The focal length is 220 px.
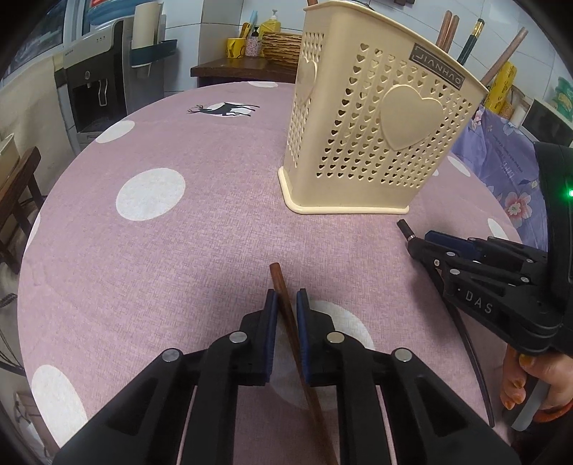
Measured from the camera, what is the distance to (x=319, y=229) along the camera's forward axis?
0.17 m

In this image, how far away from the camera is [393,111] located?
0.349 ft

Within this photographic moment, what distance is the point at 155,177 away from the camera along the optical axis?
17.6 cm

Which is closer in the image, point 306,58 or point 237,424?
point 237,424

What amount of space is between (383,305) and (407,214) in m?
0.12

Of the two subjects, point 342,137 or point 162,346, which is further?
point 342,137

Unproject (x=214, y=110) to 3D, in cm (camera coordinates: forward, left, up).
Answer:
(28.3, 11.2, 20.0)

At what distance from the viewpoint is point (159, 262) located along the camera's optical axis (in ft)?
0.43

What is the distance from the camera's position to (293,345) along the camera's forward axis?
4.47 inches

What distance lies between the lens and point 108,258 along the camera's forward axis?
0.12 metres

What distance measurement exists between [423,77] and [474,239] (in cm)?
13.4

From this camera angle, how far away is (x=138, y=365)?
0.09 m

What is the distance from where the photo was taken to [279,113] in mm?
301

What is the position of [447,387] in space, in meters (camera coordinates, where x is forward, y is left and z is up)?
(0.045, -0.053, -0.048)

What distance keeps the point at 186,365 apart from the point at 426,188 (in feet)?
1.03

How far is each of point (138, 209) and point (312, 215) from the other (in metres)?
0.15

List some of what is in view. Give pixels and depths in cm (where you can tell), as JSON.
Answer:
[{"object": "wooden side table", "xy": [243, 68], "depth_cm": 54.5}, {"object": "cream perforated utensil holder", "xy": [376, 142], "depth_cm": 12.9}, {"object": "brown wooden chopstick", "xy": [282, 297], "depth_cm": 13.0}, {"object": "water dispenser", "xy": [96, 82]}]

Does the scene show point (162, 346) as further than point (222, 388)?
Yes
